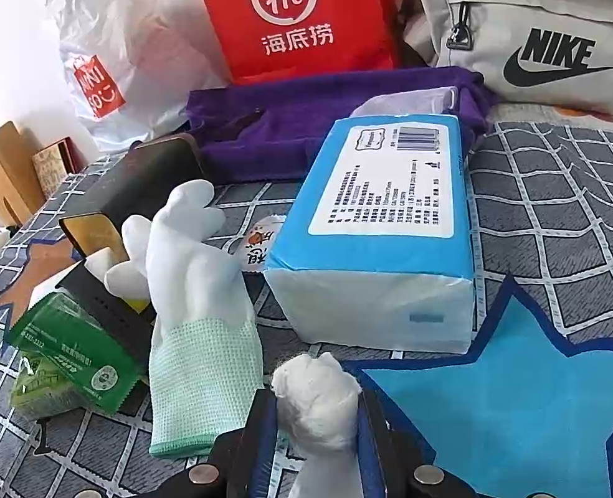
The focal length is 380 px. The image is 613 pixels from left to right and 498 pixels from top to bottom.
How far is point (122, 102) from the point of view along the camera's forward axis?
0.475 m

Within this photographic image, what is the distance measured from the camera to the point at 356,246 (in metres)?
0.160

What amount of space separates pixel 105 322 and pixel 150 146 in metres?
0.191

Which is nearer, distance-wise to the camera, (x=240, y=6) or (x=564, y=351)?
(x=564, y=351)

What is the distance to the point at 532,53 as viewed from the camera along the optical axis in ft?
1.115

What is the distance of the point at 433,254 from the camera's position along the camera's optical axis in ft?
0.480

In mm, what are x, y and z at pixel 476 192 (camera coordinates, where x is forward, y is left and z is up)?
(261, -124, 45)

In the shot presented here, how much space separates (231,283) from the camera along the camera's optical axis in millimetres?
185

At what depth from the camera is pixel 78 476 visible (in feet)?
0.522

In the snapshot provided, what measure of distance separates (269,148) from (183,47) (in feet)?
1.003

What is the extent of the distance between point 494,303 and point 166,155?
10.83 inches

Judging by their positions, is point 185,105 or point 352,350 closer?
point 352,350

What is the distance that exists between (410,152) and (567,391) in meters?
0.149

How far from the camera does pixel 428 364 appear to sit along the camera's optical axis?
16.8 centimetres

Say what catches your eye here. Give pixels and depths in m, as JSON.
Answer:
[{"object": "crumpled white cloth", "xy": [318, 429], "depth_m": 0.112}, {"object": "blue tissue pack", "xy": [389, 230], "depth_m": 0.162}, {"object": "blue felt star", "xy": [526, 422], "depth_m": 0.129}]

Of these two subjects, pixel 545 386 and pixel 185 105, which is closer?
pixel 545 386

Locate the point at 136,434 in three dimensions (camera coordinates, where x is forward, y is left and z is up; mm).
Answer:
(174, 93, -97)

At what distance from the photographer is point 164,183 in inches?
11.91
